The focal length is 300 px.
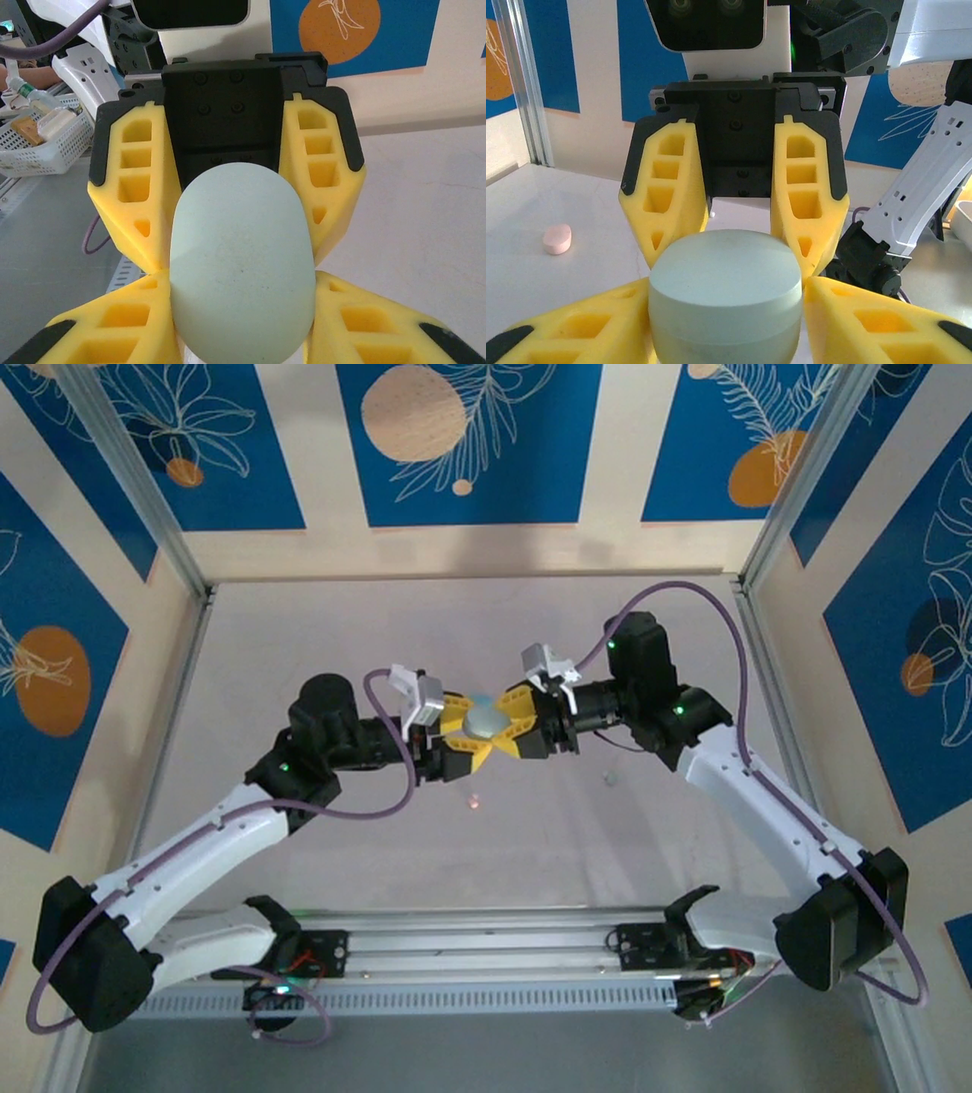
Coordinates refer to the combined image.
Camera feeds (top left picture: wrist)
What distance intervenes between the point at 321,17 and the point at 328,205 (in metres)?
0.622

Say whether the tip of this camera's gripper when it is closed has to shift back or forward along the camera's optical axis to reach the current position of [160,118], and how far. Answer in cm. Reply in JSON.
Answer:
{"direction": "forward", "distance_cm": 2.2}

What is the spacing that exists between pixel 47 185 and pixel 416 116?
0.952 metres

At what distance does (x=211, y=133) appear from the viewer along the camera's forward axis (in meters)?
0.148

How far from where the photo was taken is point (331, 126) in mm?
113

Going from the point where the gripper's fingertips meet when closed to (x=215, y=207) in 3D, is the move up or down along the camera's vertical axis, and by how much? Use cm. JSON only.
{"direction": "up", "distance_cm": 2.6}

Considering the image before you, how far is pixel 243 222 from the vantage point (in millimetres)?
85

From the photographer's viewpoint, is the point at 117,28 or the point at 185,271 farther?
the point at 117,28

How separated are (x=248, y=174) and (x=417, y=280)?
0.420m

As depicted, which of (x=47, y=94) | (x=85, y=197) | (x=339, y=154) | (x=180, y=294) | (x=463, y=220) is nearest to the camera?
(x=180, y=294)

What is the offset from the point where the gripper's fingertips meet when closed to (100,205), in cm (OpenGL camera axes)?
(-4.8, 2.6, -0.3)

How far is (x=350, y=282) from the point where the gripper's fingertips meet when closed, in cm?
37.9

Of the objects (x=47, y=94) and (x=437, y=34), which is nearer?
(x=437, y=34)

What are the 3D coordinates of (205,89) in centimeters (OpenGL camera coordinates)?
(-1.7, 4.2, -13.6)

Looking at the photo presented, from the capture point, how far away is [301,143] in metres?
0.110

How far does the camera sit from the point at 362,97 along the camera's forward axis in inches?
27.57

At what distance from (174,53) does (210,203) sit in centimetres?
9.0

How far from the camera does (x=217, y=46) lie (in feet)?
0.458

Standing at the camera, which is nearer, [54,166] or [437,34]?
[437,34]

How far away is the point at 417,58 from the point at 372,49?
3.95 inches

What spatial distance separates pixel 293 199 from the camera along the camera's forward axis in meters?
0.089

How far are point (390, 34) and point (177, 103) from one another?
2.100ft

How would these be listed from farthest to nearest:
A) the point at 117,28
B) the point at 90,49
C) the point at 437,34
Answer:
the point at 437,34 → the point at 90,49 → the point at 117,28

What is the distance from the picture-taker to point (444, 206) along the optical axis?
0.500 metres

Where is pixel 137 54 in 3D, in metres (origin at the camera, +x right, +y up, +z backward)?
(-0.082, 0.101, -0.235)

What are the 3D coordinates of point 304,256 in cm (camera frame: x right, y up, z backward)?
(1.7, -2.0, -8.1)

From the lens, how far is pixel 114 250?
552 mm
